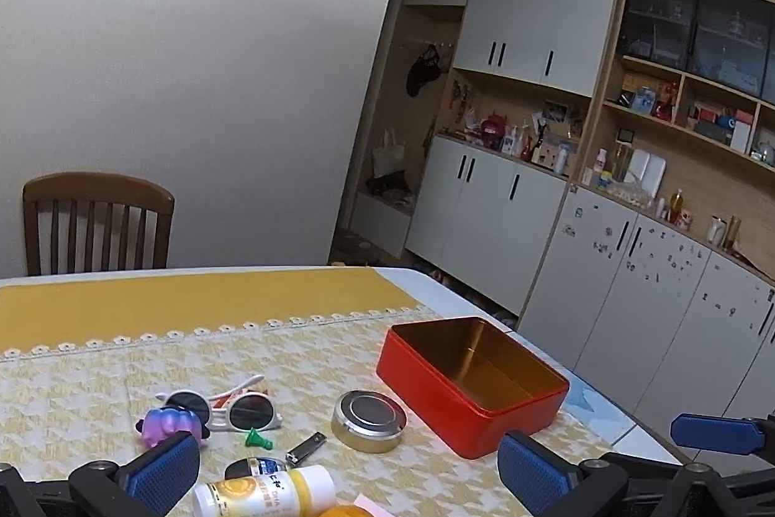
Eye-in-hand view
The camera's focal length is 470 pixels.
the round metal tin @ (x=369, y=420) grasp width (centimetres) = 7.3
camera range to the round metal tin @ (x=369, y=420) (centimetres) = 45.9
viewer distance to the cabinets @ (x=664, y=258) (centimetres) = 174.5
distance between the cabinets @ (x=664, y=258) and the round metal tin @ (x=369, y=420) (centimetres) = 194.8
